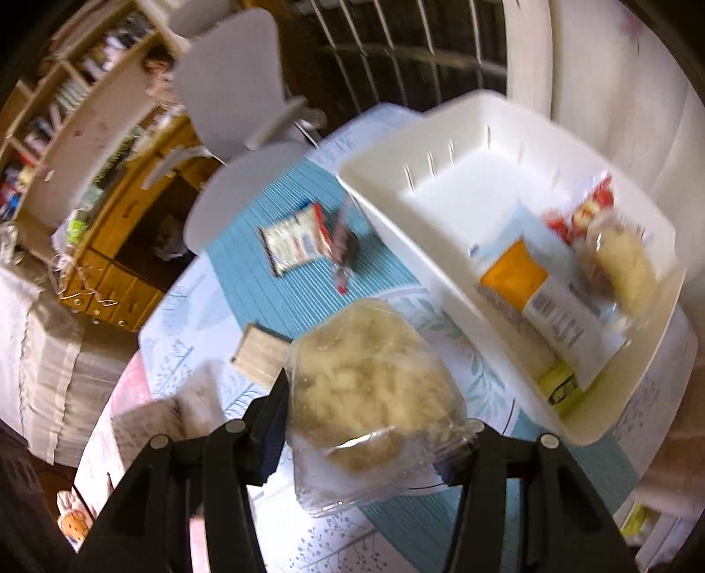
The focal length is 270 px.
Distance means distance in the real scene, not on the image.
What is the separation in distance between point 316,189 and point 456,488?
40.2 cm

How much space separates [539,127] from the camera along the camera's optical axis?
209 millimetres

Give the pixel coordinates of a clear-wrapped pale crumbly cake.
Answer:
[370, 375]

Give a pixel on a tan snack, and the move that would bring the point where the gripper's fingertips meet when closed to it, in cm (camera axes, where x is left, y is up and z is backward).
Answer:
(258, 357), offset (10.5, -2.2, -14.9)

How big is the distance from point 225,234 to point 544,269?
0.433m

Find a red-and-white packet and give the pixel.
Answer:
(586, 212)

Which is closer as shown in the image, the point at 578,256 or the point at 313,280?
the point at 578,256

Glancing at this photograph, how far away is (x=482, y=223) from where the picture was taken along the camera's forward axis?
26.6 centimetres

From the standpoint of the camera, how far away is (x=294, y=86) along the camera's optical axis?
658mm

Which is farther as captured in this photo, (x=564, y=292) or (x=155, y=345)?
(x=155, y=345)

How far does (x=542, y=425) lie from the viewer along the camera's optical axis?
0.552 ft

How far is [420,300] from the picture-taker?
0.854 ft

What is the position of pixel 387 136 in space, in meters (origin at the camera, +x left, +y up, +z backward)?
(-0.036, 0.175, -0.242)

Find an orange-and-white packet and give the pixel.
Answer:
(529, 287)

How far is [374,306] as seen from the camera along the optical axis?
4.54 inches

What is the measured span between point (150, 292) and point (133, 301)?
0.346ft

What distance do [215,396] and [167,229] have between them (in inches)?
56.03

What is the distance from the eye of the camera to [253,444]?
0.230 ft

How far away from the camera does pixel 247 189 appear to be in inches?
29.36

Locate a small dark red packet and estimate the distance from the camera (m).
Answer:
[344,256], 0.262 m

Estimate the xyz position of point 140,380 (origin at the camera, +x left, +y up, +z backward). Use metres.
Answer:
(0.557, -0.200, -0.523)

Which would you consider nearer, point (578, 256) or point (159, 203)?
point (578, 256)

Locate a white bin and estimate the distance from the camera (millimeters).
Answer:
[397, 194], 305 millimeters
